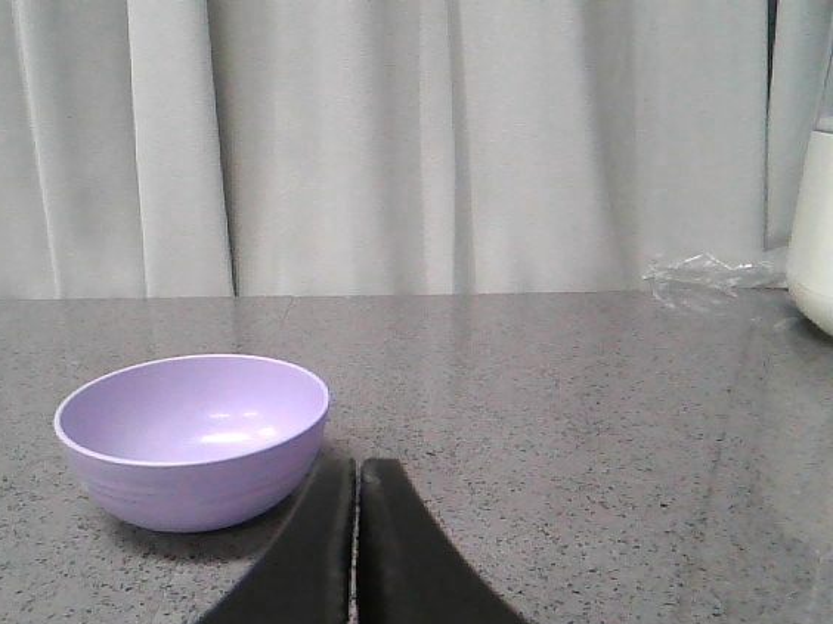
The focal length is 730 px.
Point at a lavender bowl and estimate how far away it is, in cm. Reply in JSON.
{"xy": [185, 443], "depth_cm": 41.2}
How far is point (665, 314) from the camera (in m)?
0.69
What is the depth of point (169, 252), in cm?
77.3
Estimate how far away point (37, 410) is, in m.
0.51
